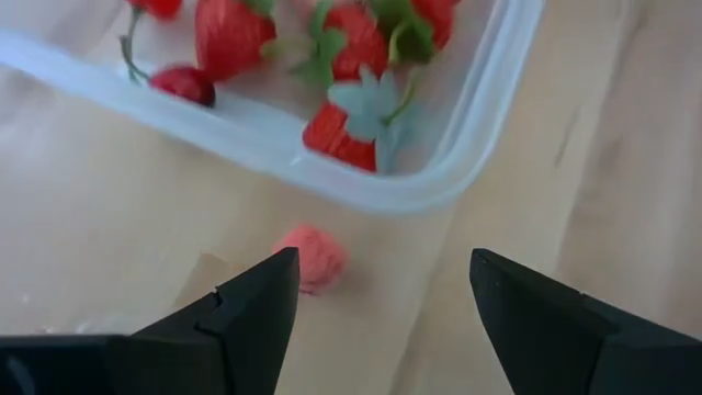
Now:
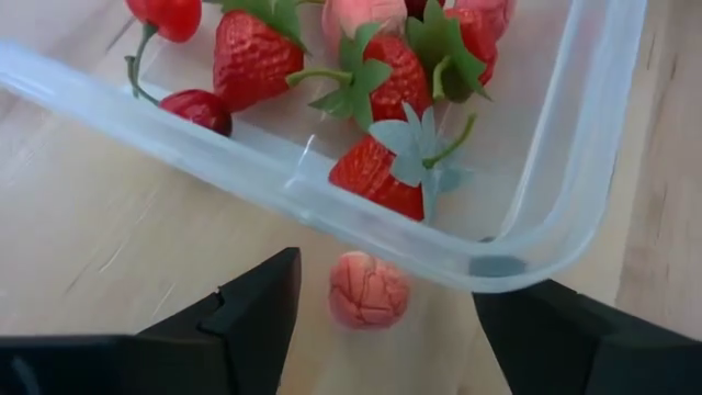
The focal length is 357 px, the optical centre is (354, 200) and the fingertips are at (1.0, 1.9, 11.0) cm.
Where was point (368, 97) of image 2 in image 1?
[330, 63]
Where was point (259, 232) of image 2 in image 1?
[245, 191]
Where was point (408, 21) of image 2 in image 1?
out of view
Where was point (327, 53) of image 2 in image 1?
[298, 23]
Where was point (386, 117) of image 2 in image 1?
[342, 82]
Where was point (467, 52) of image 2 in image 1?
[417, 15]
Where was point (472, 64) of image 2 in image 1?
[423, 26]
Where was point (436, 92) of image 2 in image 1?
[391, 56]
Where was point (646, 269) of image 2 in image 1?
[593, 212]
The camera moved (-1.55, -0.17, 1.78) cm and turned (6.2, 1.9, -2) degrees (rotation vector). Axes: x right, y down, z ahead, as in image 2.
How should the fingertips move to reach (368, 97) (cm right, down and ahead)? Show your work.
Match in image 1: (330, 63)
Lens distortion: small
With the camera's turn undone = (330, 63) rotated by (-6.2, -1.9, 2) degrees = (323, 105)
Parallax in x = 323 - 368 = -45 px
Pixels from centre = 323 - 354 = -31 px
Depth = (focal length * move right - pixels from centre * move ahead) / parallax = (357 * (-1.55) - (-31) * 1.78) / (-45) = (-553.35 - (-55.18)) / (-45) = -498.17 / (-45) = 11.1 cm
Right of the camera = (x - centre x) * depth / focal length = (368 - 354) * 11.1 / 357 = 0.4 cm
Down from the camera = (y - centre y) * depth / focal length = (97 - 200) * 11.1 / 357 = -3.2 cm
From the fingertips = (right, down, depth) - fingertips = (0.4, -3.2, 11.1) - (1.0, 1.9, 11.0) = (-0.6, -5.1, 0.1) cm
Between the fingers? no
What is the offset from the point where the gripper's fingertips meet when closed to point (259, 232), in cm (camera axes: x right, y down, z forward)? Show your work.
Match in image 1: (245, 191)
Lens distortion: small
With the camera's turn undone = (245, 191) rotated by (-6.2, -1.9, 2) degrees = (231, 226)
Parallax in x = 231 - 259 = -28 px
Pixels from centre = 231 - 354 = -123 px
Depth = (focal length * move right - pixels from centre * move ahead) / parallax = (357 * (-1.55) - (-123) * 1.78) / (-28) = (-553.35 - (-218.94)) / (-28) = -334.41 / (-28) = 11.9 cm
Right of the camera = (x - centre x) * depth / focal length = (259 - 354) * 11.9 / 357 = -3.2 cm
Down from the camera = (y - centre y) * depth / focal length = (232 - 200) * 11.9 / 357 = 1.1 cm
From the fingertips = (right, down, depth) - fingertips = (-3.2, 1.1, 11.9) - (1.0, 1.9, 11.0) = (-4.2, -0.8, 0.9) cm
Between the fingers? maybe
